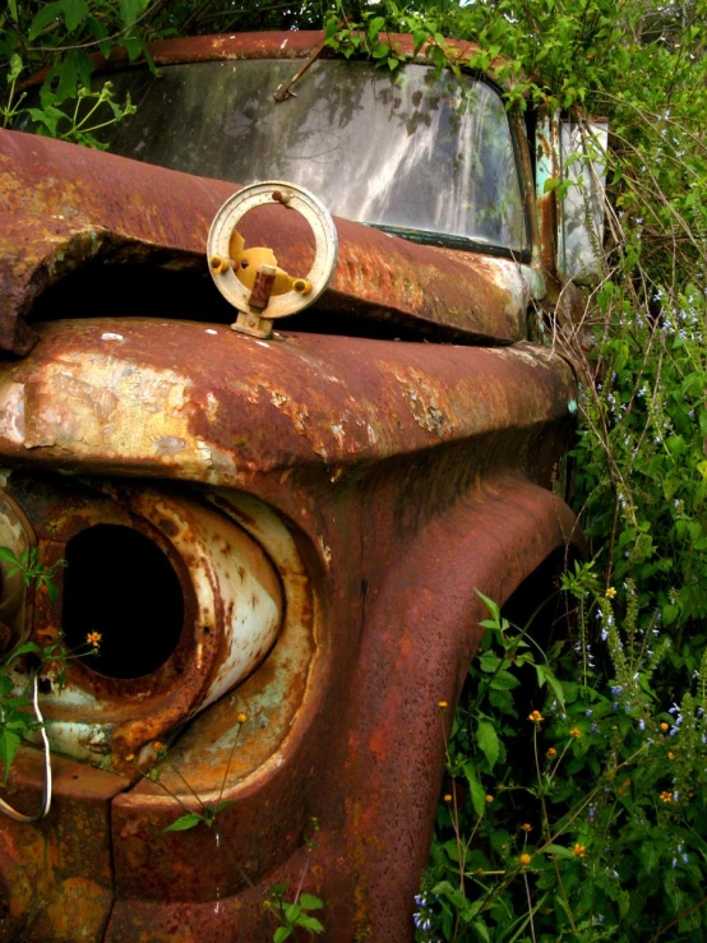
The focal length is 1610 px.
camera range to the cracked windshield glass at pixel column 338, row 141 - 4.554 meters
